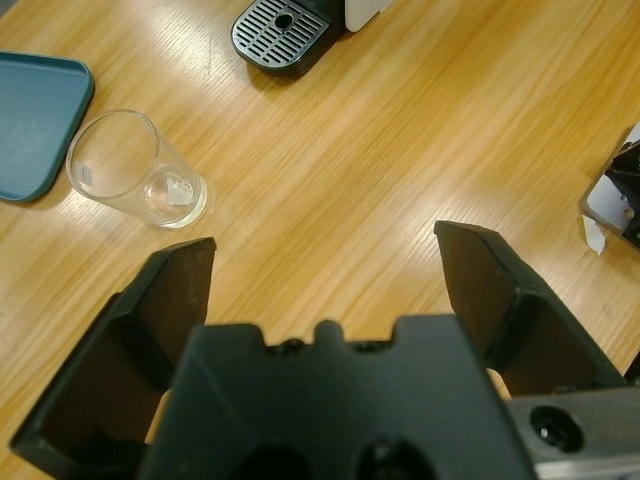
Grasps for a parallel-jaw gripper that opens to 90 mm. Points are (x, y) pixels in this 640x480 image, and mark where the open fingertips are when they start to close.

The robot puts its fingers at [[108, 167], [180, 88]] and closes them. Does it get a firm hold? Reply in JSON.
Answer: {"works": false, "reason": "finger_hits_object"}

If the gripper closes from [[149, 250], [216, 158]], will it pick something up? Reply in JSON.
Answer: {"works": false, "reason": "slips"}

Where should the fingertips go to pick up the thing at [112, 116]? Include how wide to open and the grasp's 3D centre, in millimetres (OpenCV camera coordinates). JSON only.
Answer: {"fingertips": [[99, 213], [169, 126]], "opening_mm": 90, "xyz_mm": [-156, -73, 241]}

